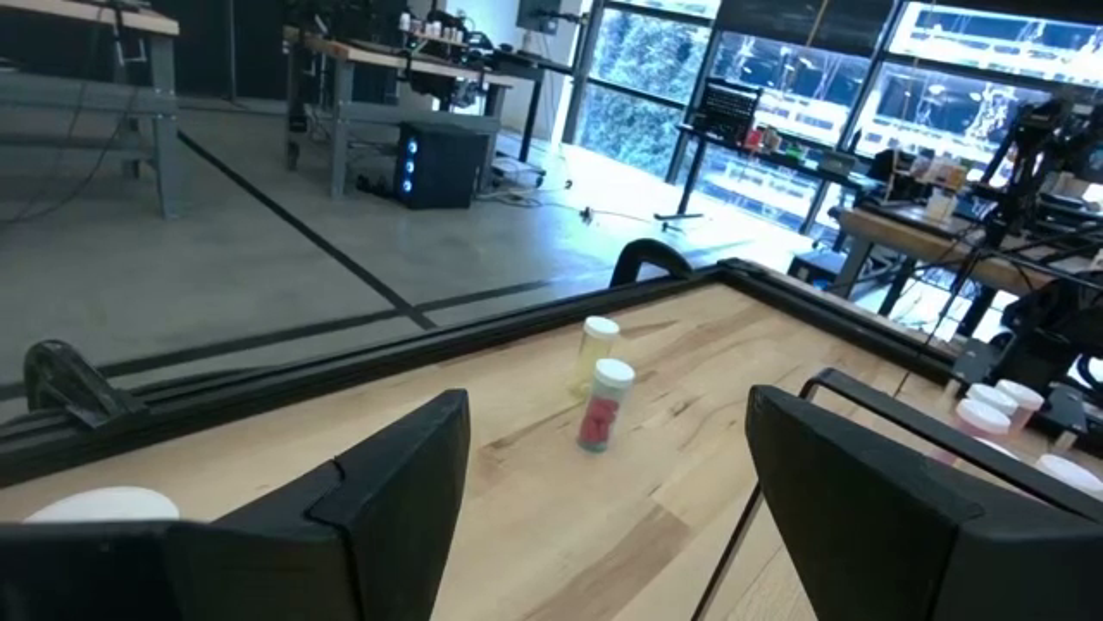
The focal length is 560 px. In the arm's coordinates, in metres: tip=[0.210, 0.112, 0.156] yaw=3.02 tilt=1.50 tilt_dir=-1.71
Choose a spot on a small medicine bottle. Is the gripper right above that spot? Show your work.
Small medicine bottle: pixel (598, 328)
Going straight down, the gripper lands: below the picture
Gap right in the picture ≈ 0.051 m
Gap up in the picture ≈ 0.292 m
Picture right, in the arm's axes = (cos(yaw), sin(yaw)) = (cos(3.02), sin(3.02)) = (-0.993, 0.121)
Picture up, in the arm's axes = (-sin(yaw), cos(yaw)) = (-0.121, -0.993)
Move = gap right × picture right + gap up × picture up = 0.051 × (-0.993, 0.121) + 0.292 × (-0.121, -0.993) = (-0.086, -0.284) m
Target = tip + move = (0.210, 0.112) + (-0.086, -0.284) = (0.124, -0.172) m
Distance to move = √((-0.086)² + (-0.284)²) = 0.297 m
Lined up (within 0.02 m)? 0.297 ≥ 0.02, so no
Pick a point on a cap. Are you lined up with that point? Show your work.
Cap: pixel (614, 373)
Going straight down, the gripper lands: below the picture
Gap right in the picture ≈ 0.058 m
Gap up in the picture ≈ 0.230 m
Picture right, in the arm's axes = (cos(yaw), sin(yaw)) = (cos(3.02), sin(3.02)) = (-0.993, 0.121)
Picture up, in the arm's axes = (-sin(yaw), cos(yaw)) = (-0.121, -0.993)
Move = gap right × picture right + gap up × picture up = 0.058 × (-0.993, 0.121) + 0.230 × (-0.121, -0.993) = (-0.085, -0.221) m
Target = tip + move = (0.210, 0.112) + (-0.085, -0.221) = (0.125, -0.109) m
Distance to move = √((-0.085)² + (-0.221)²) = 0.237 m
Lined up (within 0.02 m)? 0.237 ≥ 0.02, so no
